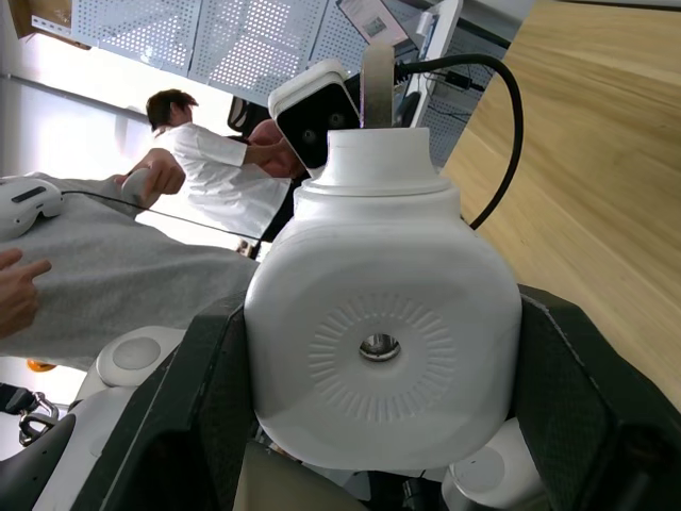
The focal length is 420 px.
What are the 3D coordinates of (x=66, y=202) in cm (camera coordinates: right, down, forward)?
(-57.0, -11.4, 86.5)

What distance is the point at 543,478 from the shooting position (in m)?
0.074

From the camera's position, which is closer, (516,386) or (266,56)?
(516,386)

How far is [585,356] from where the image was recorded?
0.064m

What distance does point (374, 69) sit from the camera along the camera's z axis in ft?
0.297

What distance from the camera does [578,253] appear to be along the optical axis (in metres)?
0.411

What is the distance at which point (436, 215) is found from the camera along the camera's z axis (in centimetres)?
8.2

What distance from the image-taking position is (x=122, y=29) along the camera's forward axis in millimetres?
1345

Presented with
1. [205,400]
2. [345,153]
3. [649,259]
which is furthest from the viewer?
[649,259]

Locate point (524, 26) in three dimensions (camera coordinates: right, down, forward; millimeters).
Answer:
(276, -343, 607)

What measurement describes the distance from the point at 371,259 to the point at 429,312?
0.016 meters

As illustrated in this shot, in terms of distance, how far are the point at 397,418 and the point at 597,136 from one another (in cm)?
44.6

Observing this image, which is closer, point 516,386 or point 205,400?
point 205,400

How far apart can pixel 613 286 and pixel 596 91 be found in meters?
0.217

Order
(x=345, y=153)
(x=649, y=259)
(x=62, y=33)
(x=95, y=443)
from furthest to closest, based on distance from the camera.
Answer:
(x=62, y=33) → (x=649, y=259) → (x=95, y=443) → (x=345, y=153)

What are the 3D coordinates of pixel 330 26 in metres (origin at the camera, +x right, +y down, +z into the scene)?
(-0.026, -0.769, 1.372)

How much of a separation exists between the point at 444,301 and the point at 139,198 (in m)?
0.981

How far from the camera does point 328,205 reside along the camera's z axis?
0.083m

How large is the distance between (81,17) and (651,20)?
1545mm

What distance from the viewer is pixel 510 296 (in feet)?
0.265

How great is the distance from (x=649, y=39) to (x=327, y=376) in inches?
19.19

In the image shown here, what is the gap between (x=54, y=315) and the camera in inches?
30.14

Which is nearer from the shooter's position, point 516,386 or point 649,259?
point 516,386
